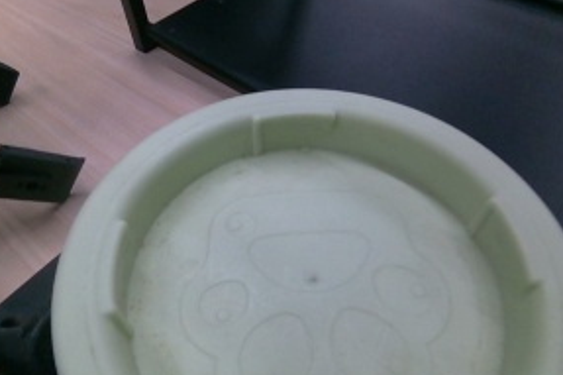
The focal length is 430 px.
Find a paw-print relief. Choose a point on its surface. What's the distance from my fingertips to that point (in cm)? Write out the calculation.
Where the fingertips would meet: pixel (293, 254), depth ≈ 11.2 cm
Paw-print relief: pixel (316, 309), depth ≈ 7.1 cm
Ahead = object depth - fingertip depth = 7.1 - 11.2 = -4.1 cm
Right of the fingertips ≈ 0.1 cm
Down from the fingertips ≈ 0.7 cm
Total distance = √(ahead² + right² + down²) = √((-4.1)² + 0.1² + 0.7²) = 4.2 cm
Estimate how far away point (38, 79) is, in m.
0.273
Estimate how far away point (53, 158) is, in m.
0.190
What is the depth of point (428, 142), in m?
0.081
